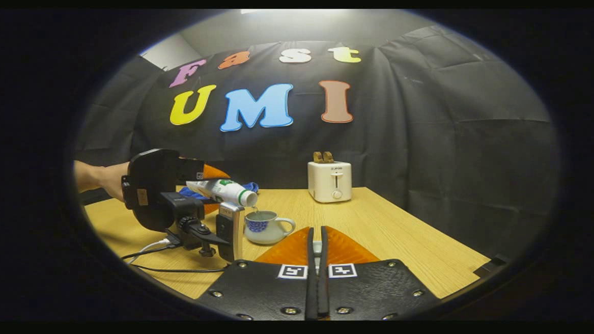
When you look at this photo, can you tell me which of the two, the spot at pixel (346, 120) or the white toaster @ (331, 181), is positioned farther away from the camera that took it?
the spot at pixel (346, 120)

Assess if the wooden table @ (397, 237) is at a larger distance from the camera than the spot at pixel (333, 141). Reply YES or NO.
NO

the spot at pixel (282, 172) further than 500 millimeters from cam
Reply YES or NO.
YES

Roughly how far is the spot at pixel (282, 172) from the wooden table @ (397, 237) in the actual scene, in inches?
22.9 inches

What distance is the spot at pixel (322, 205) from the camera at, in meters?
0.495 meters

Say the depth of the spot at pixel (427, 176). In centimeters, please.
49.2 centimeters

